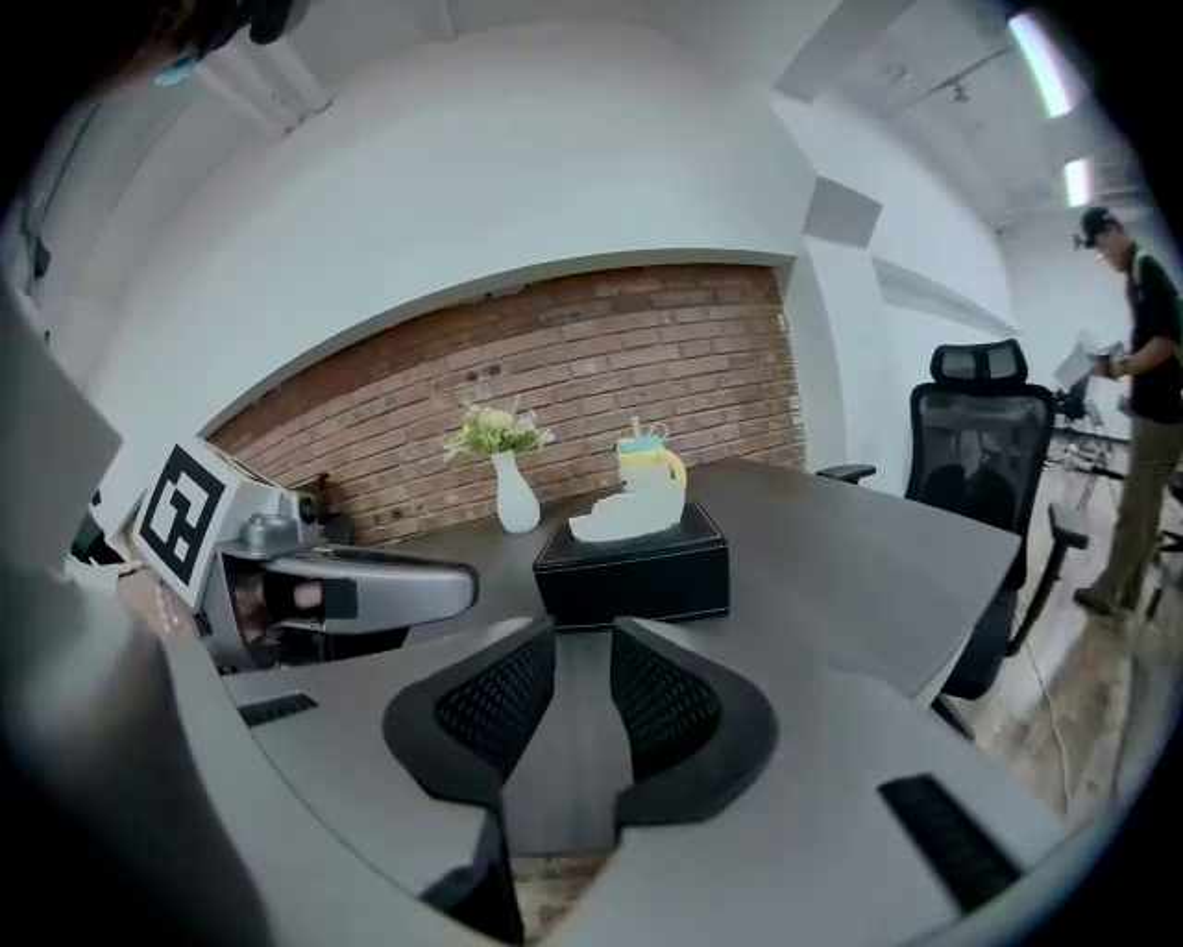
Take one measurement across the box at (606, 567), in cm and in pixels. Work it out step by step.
True span ≈ 20.0 cm
Edge pixels: (535, 576), (726, 554)
Span in the image = sqrt((726 - 535)^2 + (576 - 554)^2) = 192 px
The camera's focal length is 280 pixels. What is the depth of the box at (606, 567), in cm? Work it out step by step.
Distance from the camera = focal length * true span / span in the image = 280 * 20.0 / 192 = 29.2 cm
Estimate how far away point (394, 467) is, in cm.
80.3
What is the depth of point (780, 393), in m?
0.885
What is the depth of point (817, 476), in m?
0.565
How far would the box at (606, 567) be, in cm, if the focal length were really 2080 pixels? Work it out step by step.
Distance from the camera = focal length * true span / span in the image = 2080 * 20.0 / 192 = 216.7 cm
